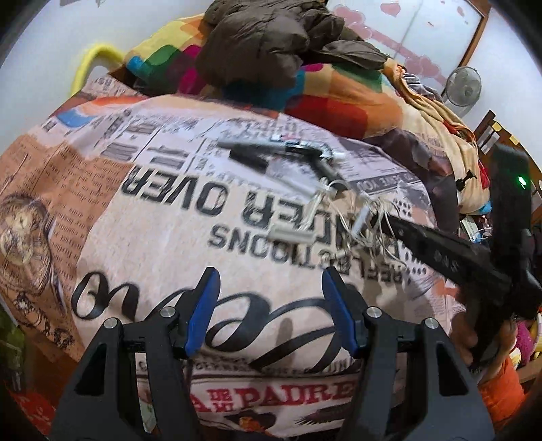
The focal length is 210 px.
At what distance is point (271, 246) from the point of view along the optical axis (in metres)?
0.185

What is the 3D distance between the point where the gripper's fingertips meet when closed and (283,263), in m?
0.050

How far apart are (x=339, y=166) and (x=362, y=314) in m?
0.233

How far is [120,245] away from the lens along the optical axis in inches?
5.88

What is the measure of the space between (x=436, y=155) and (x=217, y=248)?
1.667ft

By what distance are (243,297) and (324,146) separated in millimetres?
219

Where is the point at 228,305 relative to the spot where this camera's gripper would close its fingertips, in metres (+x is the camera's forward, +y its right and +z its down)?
(0.019, -0.034, 0.032)

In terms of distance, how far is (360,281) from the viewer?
18.5cm

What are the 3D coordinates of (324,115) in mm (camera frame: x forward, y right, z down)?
(379, 106, -211)

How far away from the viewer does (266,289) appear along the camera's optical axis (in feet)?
0.536

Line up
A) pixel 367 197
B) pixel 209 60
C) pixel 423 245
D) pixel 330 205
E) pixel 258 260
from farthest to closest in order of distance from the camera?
1. pixel 209 60
2. pixel 367 197
3. pixel 330 205
4. pixel 258 260
5. pixel 423 245

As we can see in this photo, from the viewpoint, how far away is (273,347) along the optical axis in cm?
13.9

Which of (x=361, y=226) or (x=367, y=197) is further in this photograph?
(x=367, y=197)

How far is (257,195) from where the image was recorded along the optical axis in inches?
8.36

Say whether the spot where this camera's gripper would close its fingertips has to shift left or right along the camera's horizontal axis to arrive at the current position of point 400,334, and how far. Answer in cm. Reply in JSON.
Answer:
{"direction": "right", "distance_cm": 5.2}

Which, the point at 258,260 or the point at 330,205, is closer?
the point at 258,260

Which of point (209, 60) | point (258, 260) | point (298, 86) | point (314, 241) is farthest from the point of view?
point (298, 86)

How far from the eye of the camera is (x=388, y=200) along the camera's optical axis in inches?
10.29

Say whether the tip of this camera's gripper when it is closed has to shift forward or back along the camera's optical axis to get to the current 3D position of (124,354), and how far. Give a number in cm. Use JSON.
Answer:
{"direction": "back", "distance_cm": 7.9}

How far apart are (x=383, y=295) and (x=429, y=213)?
0.201 meters

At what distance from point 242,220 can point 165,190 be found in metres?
0.087

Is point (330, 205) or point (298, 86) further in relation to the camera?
point (298, 86)

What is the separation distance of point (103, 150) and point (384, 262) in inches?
14.98

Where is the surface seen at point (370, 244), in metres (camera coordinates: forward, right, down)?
(0.211, 0.109, 0.028)

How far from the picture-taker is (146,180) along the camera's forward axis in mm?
193

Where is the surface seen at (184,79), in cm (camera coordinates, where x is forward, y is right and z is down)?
(39.8, -21.6, -34.4)

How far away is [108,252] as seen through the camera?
0.468ft
